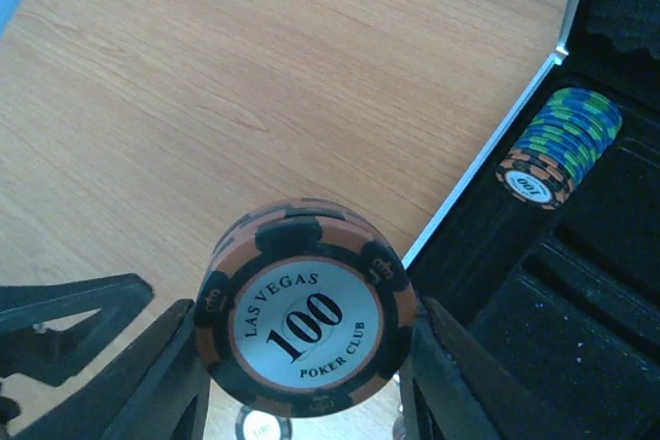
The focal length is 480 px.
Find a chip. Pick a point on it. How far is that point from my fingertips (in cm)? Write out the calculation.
Where the fingertips would meet: pixel (303, 321), depth ≈ 9.5 cm
Chip: pixel (306, 306), depth ≈ 8.3 cm
Ahead = object depth - fingertip depth = 8.3 - 9.5 = -1.2 cm
Right of the fingertips ≈ 0.0 cm
Down from the fingertips ≈ -0.7 cm
Total distance = √(ahead² + right² + down²) = √((-1.2)² + 0.0² + (-0.7)²) = 1.4 cm
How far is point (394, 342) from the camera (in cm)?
8.5
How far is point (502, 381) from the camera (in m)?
0.064
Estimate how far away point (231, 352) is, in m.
0.084
